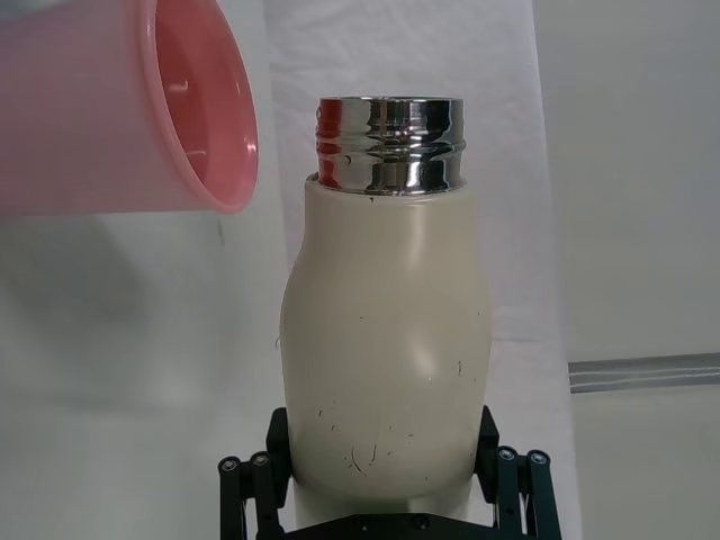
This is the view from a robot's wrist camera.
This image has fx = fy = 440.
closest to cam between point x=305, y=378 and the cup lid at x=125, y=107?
the cup lid at x=125, y=107

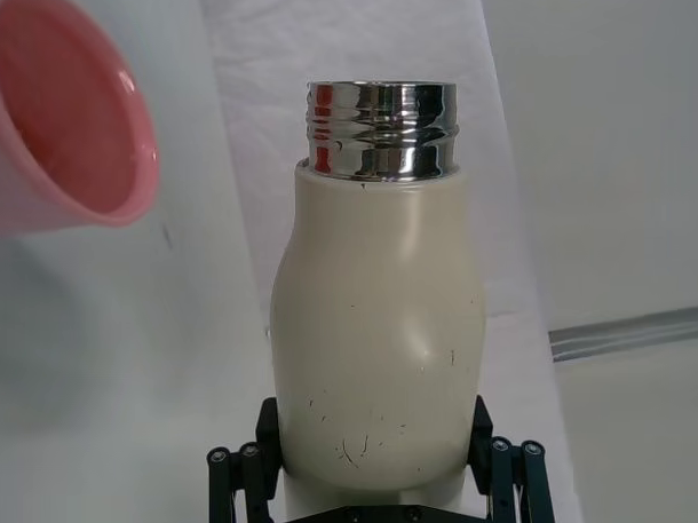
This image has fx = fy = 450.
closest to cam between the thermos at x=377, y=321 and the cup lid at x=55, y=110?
the thermos

